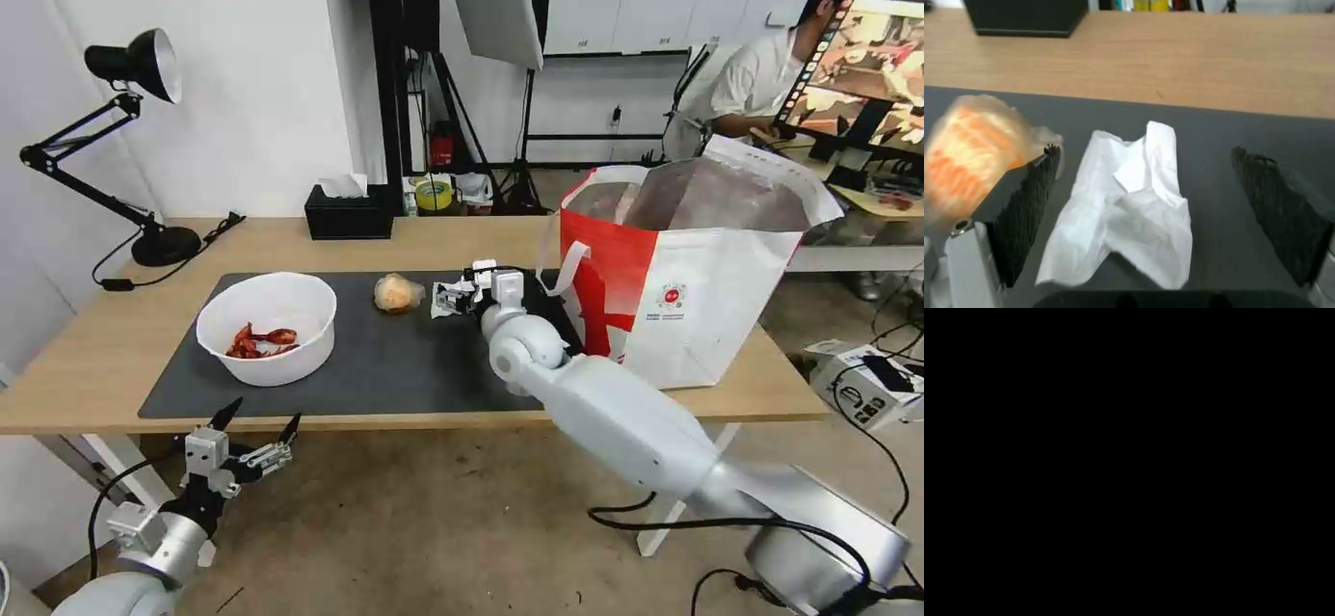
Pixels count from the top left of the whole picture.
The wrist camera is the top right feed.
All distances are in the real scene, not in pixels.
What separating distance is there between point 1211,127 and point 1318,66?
0.189 m

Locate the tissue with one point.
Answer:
(1125, 201)

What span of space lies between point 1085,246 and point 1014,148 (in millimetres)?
79

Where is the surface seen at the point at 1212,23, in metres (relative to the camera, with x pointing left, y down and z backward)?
(-0.146, -0.174, -0.364)

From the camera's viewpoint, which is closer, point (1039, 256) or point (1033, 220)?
point (1033, 220)

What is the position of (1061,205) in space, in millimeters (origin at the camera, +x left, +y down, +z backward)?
(55, 30, -165)

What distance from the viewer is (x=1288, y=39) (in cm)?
31.9

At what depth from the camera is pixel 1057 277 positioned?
12.4 centimetres

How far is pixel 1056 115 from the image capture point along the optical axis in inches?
9.13

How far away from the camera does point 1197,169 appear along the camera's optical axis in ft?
0.595

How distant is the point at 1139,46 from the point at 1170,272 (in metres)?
0.279

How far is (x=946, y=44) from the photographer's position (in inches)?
14.67

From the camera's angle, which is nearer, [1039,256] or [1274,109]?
[1039,256]

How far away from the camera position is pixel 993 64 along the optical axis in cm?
31.8

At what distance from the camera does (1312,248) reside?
0.241ft

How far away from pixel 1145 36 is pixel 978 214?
1.075 ft

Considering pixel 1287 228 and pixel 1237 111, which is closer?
pixel 1287 228

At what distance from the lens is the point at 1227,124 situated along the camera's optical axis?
213 mm
